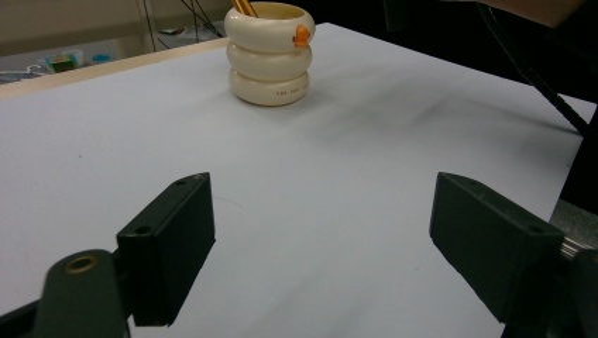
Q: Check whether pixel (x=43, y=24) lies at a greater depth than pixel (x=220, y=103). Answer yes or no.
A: Yes.
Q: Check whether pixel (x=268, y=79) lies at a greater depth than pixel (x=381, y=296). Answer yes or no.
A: Yes.
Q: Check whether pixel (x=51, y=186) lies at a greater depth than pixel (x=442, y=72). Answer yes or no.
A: No.
